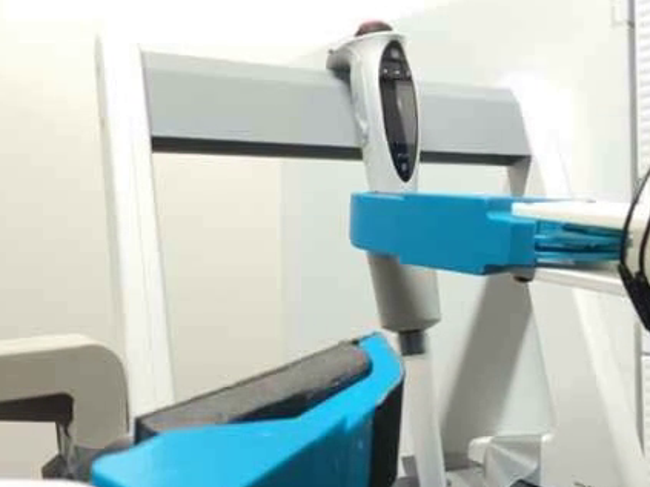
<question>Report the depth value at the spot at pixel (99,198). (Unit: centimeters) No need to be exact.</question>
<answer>About 91 centimeters.</answer>
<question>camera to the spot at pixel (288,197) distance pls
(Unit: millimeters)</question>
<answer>About 662 millimeters.</answer>
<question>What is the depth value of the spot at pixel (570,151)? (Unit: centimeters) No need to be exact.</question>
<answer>About 47 centimeters.</answer>
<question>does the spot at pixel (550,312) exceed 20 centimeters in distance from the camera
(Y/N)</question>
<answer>Y.</answer>
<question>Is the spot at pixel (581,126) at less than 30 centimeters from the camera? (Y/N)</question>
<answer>N.</answer>
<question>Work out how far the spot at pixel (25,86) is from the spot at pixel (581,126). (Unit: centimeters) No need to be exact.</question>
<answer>About 71 centimeters.</answer>
